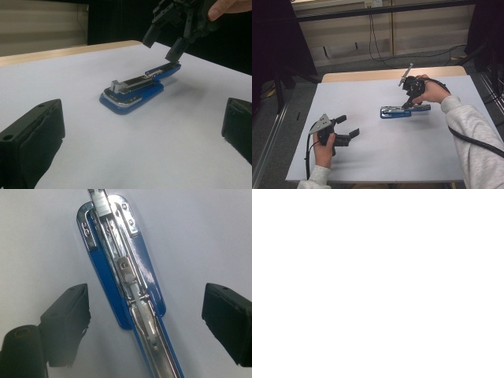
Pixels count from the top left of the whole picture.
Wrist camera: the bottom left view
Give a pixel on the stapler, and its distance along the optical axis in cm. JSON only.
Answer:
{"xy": [121, 268], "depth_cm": 14.5}

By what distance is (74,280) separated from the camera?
0.18 m

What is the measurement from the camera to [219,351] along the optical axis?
0.17 meters

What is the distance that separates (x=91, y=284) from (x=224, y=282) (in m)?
0.14

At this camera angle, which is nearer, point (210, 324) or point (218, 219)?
point (210, 324)

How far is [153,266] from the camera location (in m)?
0.18

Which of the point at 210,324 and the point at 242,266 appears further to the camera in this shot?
the point at 242,266

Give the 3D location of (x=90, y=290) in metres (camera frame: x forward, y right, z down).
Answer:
(0.174, -0.036, 0.008)

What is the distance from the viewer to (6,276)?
177mm

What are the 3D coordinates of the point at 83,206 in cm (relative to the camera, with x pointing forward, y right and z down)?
(17.0, -4.2, -7.6)

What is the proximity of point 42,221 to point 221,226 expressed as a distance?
19.2 centimetres

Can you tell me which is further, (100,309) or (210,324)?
(100,309)

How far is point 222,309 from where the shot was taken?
82 millimetres

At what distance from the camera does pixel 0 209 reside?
0.611ft

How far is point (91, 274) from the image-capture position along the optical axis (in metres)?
0.18

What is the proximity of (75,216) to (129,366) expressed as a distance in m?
0.16

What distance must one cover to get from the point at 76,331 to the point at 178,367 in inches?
3.75

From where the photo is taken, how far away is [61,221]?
184mm
